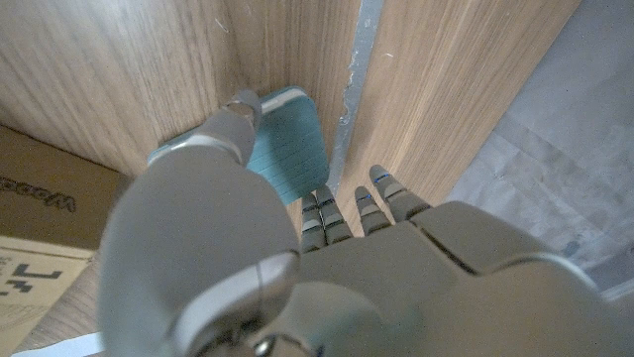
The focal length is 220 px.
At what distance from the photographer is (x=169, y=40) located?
12.7 centimetres

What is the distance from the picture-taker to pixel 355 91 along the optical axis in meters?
0.197

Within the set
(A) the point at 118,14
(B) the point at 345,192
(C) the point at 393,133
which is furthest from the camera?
(B) the point at 345,192

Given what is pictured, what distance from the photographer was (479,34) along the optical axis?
0.698 ft

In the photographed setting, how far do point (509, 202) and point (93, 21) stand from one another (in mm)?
468

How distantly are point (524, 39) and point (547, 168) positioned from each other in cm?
15.0

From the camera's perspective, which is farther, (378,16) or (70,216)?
(378,16)

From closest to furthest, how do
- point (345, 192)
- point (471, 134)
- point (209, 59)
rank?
point (209, 59) < point (345, 192) < point (471, 134)

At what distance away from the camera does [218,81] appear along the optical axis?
0.150m

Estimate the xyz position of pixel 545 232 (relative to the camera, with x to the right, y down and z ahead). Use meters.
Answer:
(0.307, 0.058, 0.291)

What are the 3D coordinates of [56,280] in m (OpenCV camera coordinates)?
(-0.135, 0.047, 0.117)

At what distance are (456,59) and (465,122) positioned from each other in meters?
0.101

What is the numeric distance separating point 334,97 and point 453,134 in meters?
0.203

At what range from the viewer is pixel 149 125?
15.0 cm

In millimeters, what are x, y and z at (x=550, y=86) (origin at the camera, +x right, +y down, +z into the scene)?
(290, -109, 269)

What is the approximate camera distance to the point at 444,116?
26.8cm

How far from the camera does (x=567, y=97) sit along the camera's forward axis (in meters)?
0.257

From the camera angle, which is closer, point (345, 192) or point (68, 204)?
point (68, 204)

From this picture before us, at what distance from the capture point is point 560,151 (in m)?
0.268

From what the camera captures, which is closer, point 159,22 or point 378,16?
point 159,22

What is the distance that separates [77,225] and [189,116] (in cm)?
8.4

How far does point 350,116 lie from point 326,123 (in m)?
0.025

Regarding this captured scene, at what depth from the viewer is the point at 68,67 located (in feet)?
0.388
